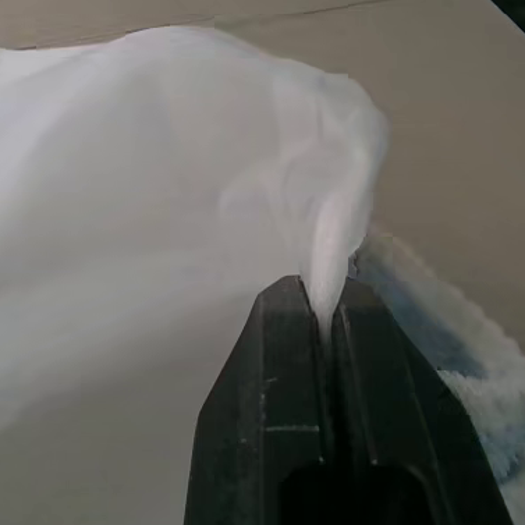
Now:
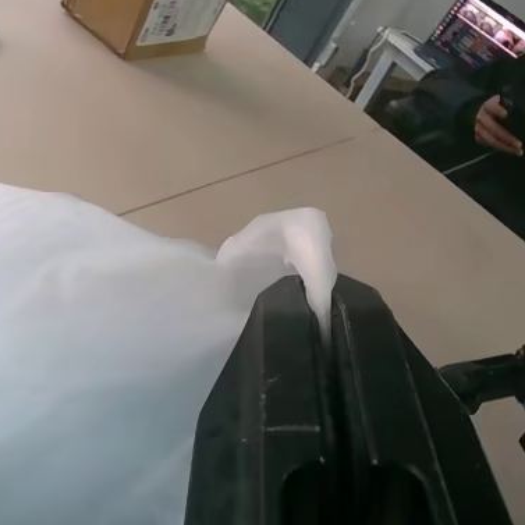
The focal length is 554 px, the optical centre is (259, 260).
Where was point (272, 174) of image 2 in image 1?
[322, 23]
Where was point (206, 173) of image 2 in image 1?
[236, 12]
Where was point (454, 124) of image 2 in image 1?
out of view
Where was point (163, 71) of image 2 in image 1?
out of view
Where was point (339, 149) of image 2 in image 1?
[414, 2]
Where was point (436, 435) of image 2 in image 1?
on the gripper
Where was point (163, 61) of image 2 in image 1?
out of view
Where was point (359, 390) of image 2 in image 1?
on the gripper
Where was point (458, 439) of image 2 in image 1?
on the gripper
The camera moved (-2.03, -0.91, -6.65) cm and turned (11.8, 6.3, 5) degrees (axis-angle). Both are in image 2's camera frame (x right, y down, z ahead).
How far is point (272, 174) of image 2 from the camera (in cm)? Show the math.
Same point in image 1: (322, 23)
Lens distortion: small
Corrected for the turn = (322, 23) rotated by (-11.8, -6.3, -5) degrees = (244, 148)
Parallax in x = 244 - 272 = -28 px
Pixels from centre = 244 - 259 = -15 px
Depth = (focal length * move right - pixels from centre * move ahead) / parallax = (554 * (-2.03) - (-15) * (-6.65)) / (-28) = (-1124.62 - 99.75) / (-28) = -1224.37 / (-28) = 43.7 cm
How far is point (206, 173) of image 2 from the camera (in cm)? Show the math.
Same point in image 1: (236, 12)
Lens distortion: small
Corrected for the turn = (236, 12) rotated by (-11.8, -6.3, -5) degrees = (162, 142)
Parallax in x = 162 - 206 = -44 px
Pixels from centre = 162 - 259 = -97 px
Depth = (focal length * move right - pixels from centre * move ahead) / parallax = (554 * (-2.03) - (-97) * (-6.65)) / (-44) = (-1124.62 - 645.05) / (-44) = -1769.67 / (-44) = 40.2 cm
